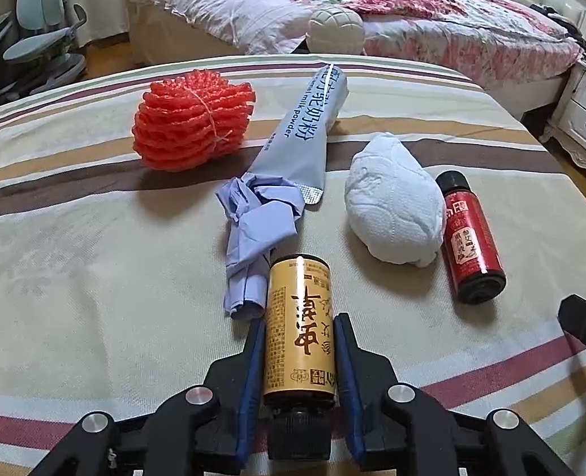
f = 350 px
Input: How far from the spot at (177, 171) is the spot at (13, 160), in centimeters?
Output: 15.4
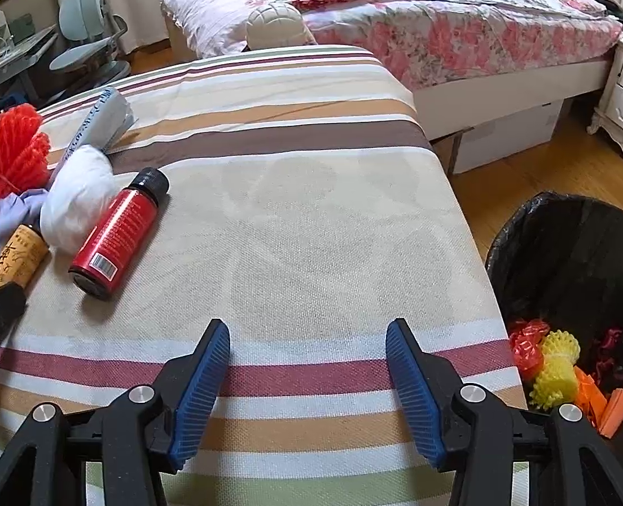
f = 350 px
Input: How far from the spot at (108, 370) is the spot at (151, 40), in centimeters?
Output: 287.1
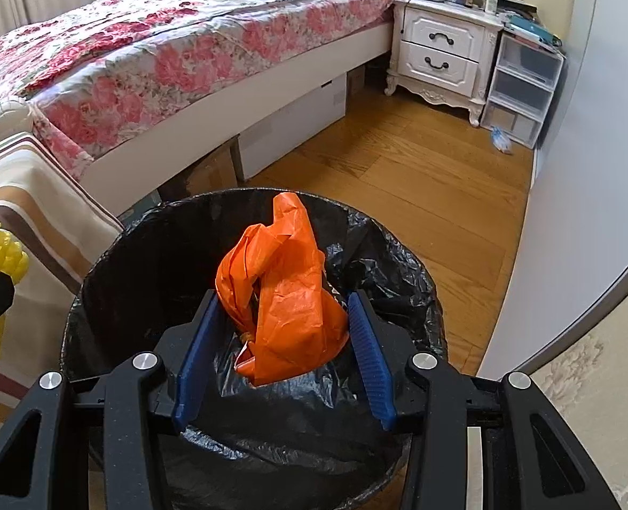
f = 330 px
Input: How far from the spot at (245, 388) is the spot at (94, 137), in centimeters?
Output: 58.7
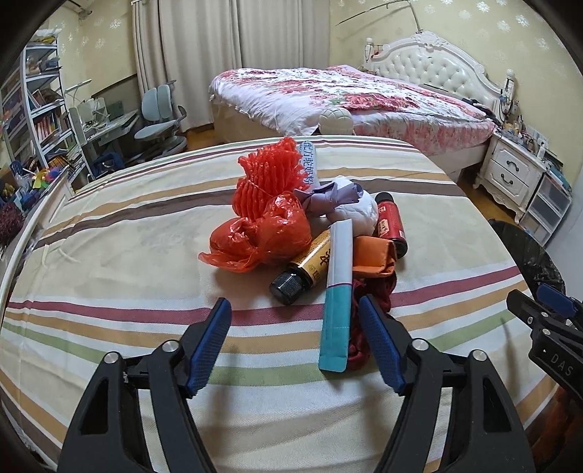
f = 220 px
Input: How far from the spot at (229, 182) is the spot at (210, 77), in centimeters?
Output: 262.1
